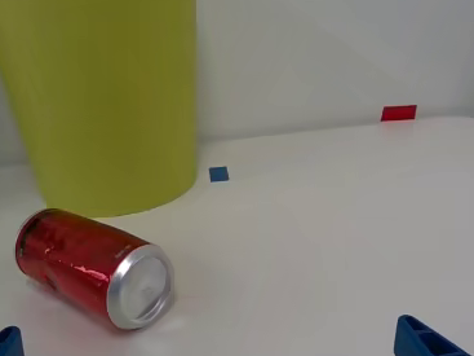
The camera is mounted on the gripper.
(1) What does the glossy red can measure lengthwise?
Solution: 11.2 centimeters
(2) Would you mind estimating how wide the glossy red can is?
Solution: 5.4 centimeters
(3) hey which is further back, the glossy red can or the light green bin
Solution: the light green bin
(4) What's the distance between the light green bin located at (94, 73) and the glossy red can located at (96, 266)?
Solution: 16.7 centimeters
